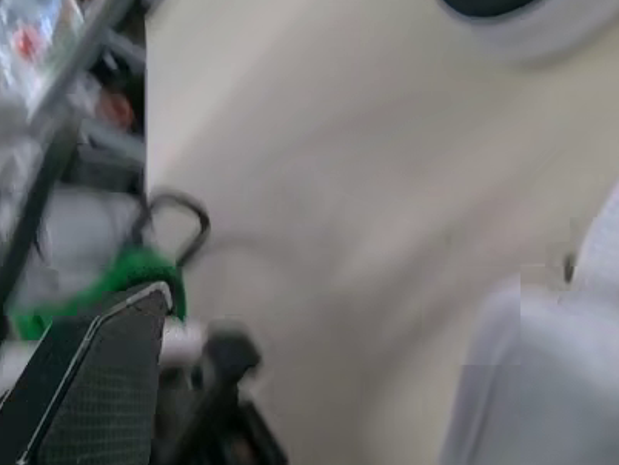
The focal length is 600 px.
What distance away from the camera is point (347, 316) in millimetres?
225

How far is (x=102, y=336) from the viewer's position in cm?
7.8

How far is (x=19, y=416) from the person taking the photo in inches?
2.52

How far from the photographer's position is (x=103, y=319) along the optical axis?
80 millimetres

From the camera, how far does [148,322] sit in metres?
0.098

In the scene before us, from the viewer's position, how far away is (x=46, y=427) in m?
0.062

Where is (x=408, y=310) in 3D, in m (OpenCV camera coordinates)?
(0.034, 0.027, 0.204)

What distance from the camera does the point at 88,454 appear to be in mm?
70

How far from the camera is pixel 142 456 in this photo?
8.6 cm

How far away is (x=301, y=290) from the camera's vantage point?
0.831 feet
